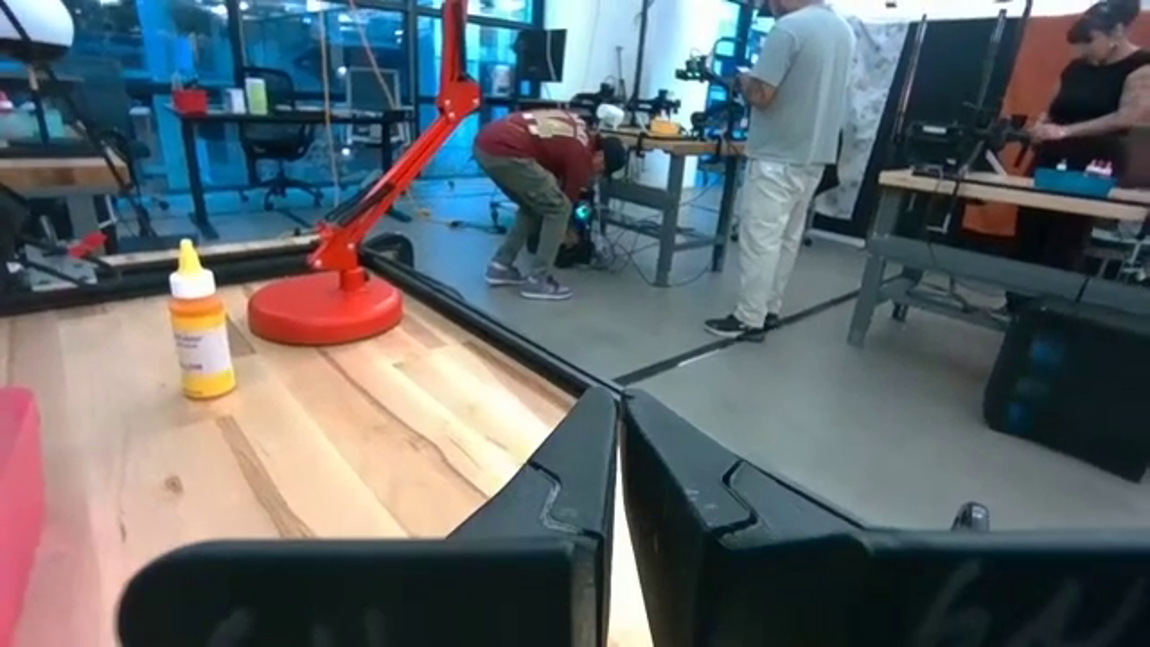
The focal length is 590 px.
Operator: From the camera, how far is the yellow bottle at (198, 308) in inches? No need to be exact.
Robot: 17
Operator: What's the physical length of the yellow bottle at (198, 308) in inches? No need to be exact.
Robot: 5
